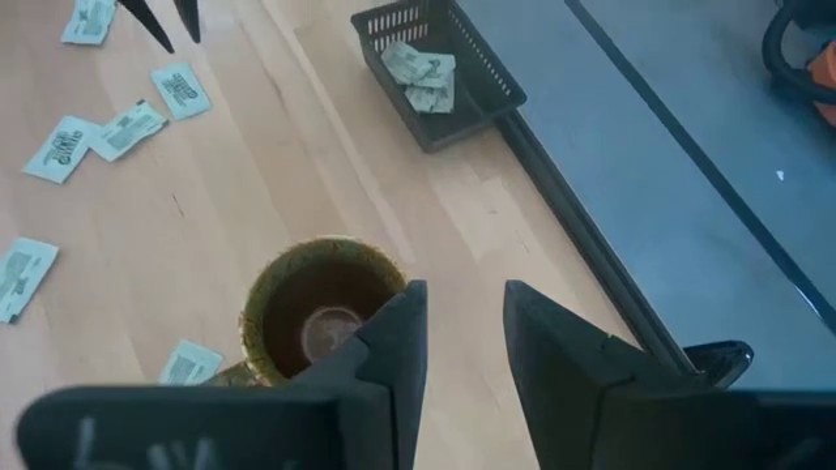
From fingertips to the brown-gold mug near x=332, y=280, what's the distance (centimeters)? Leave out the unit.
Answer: 20.5
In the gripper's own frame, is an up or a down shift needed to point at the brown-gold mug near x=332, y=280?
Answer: down
